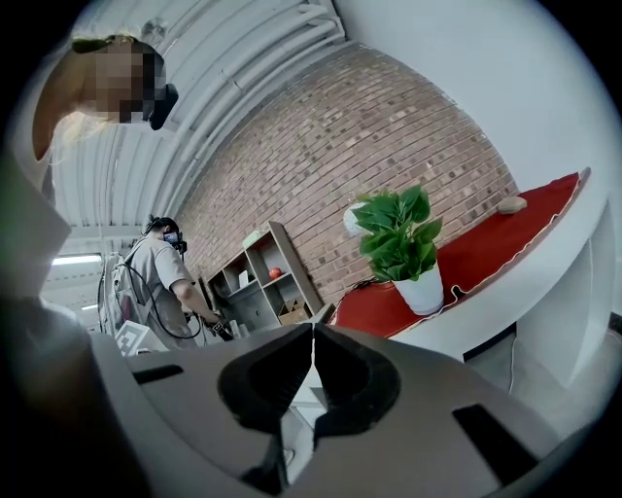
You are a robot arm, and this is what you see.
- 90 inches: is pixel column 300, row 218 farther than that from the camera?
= No
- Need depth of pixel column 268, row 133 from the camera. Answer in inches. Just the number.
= 38.3
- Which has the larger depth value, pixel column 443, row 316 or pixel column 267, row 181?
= pixel column 267, row 181
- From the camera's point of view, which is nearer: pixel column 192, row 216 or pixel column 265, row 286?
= pixel column 265, row 286
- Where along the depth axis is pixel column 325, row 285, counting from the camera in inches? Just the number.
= 34.0
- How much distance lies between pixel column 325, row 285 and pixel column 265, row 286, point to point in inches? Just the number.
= 14.2
